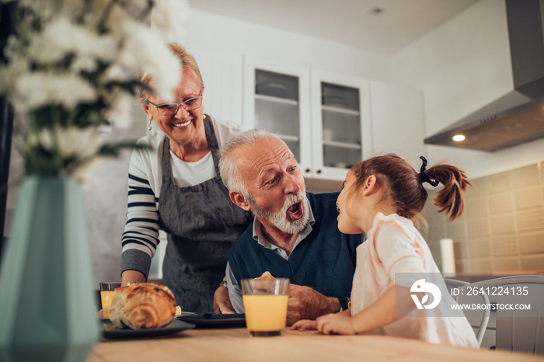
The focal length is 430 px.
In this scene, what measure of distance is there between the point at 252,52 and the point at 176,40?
740mm

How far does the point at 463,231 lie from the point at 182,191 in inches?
96.1

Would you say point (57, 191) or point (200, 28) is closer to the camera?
point (57, 191)

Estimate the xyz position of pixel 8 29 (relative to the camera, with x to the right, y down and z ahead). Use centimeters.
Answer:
(-73, -42, 121)

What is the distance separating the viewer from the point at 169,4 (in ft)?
1.50

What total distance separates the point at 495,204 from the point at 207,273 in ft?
7.57

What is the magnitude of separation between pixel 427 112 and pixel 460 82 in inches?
17.2

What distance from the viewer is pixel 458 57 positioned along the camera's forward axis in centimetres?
358

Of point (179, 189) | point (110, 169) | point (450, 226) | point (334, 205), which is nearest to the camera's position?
point (334, 205)

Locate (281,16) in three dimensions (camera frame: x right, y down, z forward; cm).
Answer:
(8, -136, 358)

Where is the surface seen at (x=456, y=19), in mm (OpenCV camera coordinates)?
(1526, -1333, 3588)

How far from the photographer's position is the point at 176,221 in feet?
5.89

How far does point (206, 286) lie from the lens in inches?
73.4

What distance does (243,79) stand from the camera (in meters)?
3.28

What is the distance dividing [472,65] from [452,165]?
99.9 inches

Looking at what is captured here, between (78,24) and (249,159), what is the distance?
112 centimetres

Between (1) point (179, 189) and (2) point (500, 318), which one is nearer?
(2) point (500, 318)

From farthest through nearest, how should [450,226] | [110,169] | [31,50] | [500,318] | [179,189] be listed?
[450,226]
[110,169]
[179,189]
[500,318]
[31,50]

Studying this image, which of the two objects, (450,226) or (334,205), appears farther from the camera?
(450,226)

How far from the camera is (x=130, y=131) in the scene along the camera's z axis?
9.51ft

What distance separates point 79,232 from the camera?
1.44 ft

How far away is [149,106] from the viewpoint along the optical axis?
1.68m

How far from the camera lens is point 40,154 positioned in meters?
0.43
